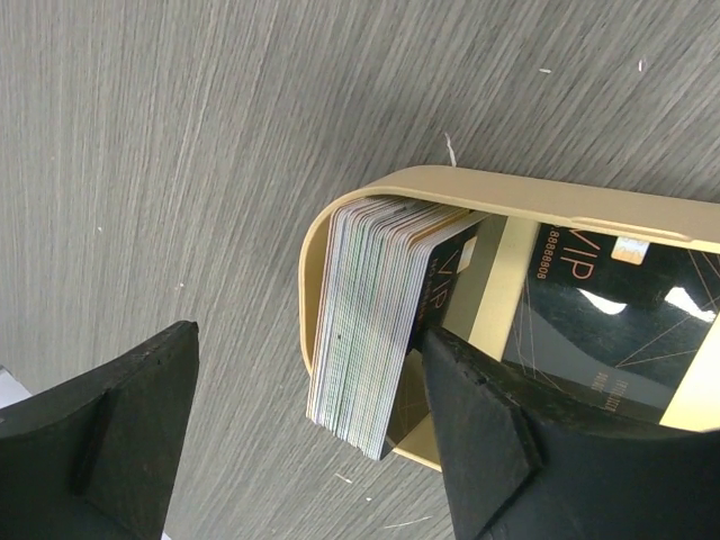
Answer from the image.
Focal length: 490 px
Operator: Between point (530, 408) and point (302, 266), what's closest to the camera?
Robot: point (530, 408)
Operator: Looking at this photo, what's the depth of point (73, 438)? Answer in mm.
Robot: 69
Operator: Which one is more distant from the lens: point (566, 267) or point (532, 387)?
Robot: point (566, 267)
